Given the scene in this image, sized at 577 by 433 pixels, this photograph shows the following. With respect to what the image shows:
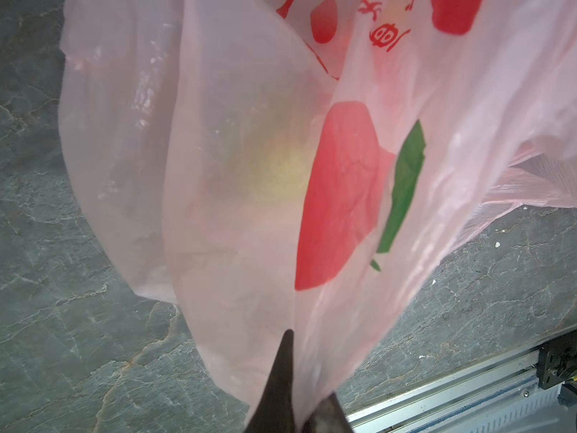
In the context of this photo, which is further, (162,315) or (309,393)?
(162,315)

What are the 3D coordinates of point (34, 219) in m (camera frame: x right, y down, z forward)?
(-0.176, 0.002, 0.177)

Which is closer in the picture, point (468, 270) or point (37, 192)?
point (37, 192)

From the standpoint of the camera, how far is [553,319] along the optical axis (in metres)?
0.353

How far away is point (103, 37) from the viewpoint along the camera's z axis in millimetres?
159

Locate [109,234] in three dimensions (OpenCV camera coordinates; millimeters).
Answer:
(-133, 12, 188)

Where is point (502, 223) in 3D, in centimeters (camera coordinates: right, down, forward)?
(26.4, 0.7, 28.6)

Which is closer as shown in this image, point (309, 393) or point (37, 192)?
point (309, 393)

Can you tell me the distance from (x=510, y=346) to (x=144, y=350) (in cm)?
46.1

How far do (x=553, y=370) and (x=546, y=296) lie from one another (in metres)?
0.112

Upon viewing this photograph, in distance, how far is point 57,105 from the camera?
0.165 m

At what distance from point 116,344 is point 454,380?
15.56 inches

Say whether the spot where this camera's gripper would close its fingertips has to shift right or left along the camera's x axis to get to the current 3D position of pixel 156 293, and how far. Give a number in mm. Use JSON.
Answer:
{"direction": "left", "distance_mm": 110}

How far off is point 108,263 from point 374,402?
31.5cm

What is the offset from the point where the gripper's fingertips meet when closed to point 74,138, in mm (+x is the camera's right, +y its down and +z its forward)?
(-150, -97, 74)

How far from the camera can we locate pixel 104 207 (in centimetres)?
18.3

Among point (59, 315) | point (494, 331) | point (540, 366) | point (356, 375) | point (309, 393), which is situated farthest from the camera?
point (540, 366)

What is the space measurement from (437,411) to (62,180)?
47.0 cm

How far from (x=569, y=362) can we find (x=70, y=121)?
0.663 m

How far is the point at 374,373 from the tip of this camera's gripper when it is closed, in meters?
0.246

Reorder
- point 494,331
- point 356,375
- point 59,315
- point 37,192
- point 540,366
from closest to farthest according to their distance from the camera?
point 37,192 < point 59,315 < point 356,375 < point 494,331 < point 540,366

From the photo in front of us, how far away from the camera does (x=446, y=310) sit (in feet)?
0.960

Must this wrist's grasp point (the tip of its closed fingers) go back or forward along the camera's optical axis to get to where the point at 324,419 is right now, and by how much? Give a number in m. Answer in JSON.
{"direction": "back", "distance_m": 0.036}

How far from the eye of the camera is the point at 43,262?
18.4 cm

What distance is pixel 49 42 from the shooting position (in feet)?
0.513

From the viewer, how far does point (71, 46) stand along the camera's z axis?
0.158 m

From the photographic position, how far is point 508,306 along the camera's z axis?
32.1 cm
